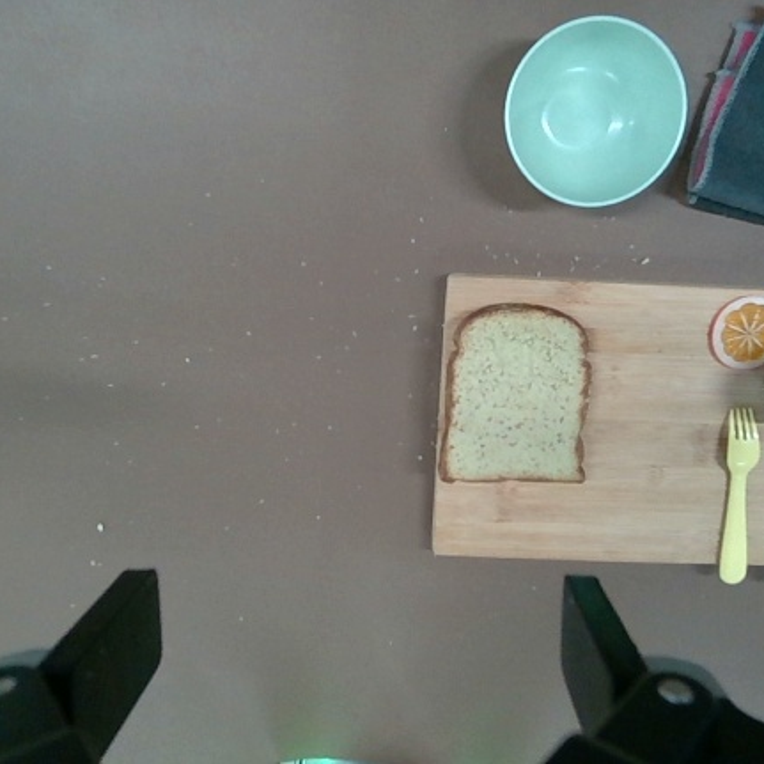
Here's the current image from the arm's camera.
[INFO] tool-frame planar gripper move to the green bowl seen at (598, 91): 0.14 m to the right, 0.20 m up.
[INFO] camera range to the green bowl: 0.48 m.
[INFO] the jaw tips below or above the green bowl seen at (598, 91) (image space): Below.
